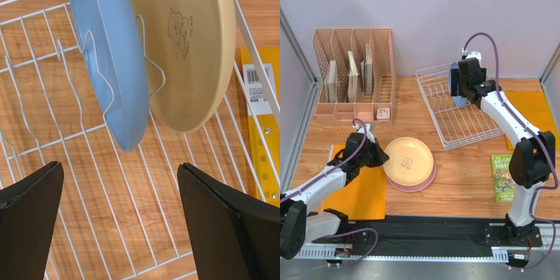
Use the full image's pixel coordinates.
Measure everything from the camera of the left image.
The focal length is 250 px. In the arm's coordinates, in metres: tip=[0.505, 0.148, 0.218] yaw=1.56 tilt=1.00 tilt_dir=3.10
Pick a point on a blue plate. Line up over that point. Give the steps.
Blue plate: pixel (116, 70)
Spot straight below the gripper: (113, 168)
Offset right in the image ≈ -0.001 m
Offset up in the image ≈ 0.062 m
Image right, in the arm's axes = (cos(yaw), sin(yaw)) = (cos(1.56), sin(1.56)) = (0.011, 1.000)
Image up, in the arm's axes = (-sin(yaw), cos(yaw)) = (-1.000, 0.011)
Move = offset right × image right + offset up × image up = -0.001 × (0.011, 1.000) + 0.062 × (-1.000, 0.011) = (-0.062, 0.000) m
New position = tip + move = (0.505, 0.148) + (-0.062, 0.000) = (0.443, 0.148) m
Distance to move = √((-0.062)² + 0.000²) = 0.062 m
Lined up before moving (within 0.02 m)? 0.062 ≥ 0.02, so no
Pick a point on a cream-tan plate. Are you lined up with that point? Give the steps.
Cream-tan plate: pixel (189, 64)
Spot straight below the gripper: (113, 168)
Offset right in the image ≈ 0.072 m
Offset up in the image ≈ 0.100 m
Image right, in the arm's axes = (cos(yaw), sin(yaw)) = (cos(1.56), sin(1.56)) = (0.011, 1.000)
Image up, in the arm's axes = (-sin(yaw), cos(yaw)) = (-1.000, 0.011)
Move = offset right × image right + offset up × image up = 0.072 × (0.011, 1.000) + 0.100 × (-1.000, 0.011) = (-0.099, 0.073) m
New position = tip + move = (0.505, 0.148) + (-0.099, 0.073) = (0.406, 0.221) m
Distance to move = √((-0.099)² + 0.073²) = 0.123 m
Lined up (within 0.02 m)? 0.123 ≥ 0.02, so no
